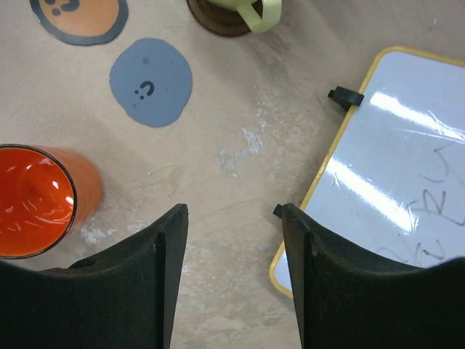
Which is it in the photo: is the red-orange cup up or down from the orange-brown coaster at (78, 22)?
A: up
B: down
B: down
Is the orange-brown coaster at (78, 22) left of the robot's gripper in this frame?
A: No
B: Yes
B: Yes
which way must the red-orange cup travel sideways to end up centred in the photo?
A: left
B: right
B: right
is the robot's hand on the left or right of the dark brown coaster at (220, 21) in this shot?
A: left
B: right
B: right
in the frame, does the yellow mug sit left or right of the orange-brown coaster at (78, 22)?
A: left
B: right
B: right
On the screen, to get to the red-orange cup, which vertical direction does the yellow mug need to take?
A: down
B: up
A: down
Would 14 cm of travel straight ahead put the fingertips short of the orange-brown coaster at (78, 22)?
A: No
B: Yes
B: Yes
